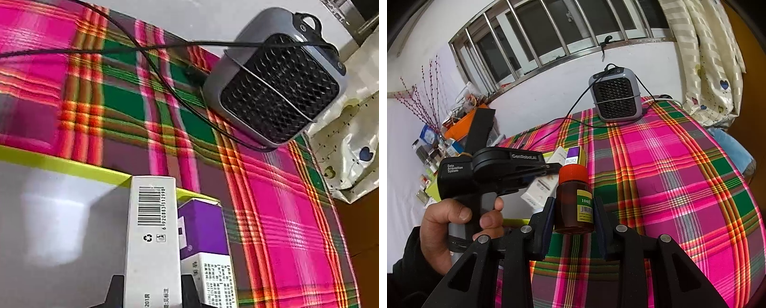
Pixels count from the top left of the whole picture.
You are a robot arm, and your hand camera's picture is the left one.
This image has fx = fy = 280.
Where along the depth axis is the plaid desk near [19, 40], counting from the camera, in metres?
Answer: approximately 0.201 m
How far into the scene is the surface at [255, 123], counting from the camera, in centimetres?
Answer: approximately 28.3 cm
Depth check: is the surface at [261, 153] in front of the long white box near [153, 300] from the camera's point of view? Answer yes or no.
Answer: no
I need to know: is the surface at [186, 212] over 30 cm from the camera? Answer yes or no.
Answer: no
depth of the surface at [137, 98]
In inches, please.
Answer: approximately 9.2 in
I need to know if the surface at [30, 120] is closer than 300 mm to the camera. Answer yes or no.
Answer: yes
